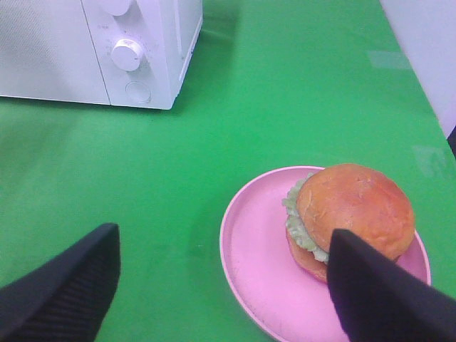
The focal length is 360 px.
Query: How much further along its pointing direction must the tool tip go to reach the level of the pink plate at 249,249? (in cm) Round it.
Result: Something like 22 centimetres.
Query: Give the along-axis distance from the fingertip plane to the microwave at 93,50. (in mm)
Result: Roughly 376 millimetres.
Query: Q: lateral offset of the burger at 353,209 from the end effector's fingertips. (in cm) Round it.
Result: Estimate: 11 centimetres right.
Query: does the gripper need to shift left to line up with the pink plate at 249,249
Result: no
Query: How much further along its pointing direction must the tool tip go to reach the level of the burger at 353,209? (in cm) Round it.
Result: 17 centimetres from the fingertips.
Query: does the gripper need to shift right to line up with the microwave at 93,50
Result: no
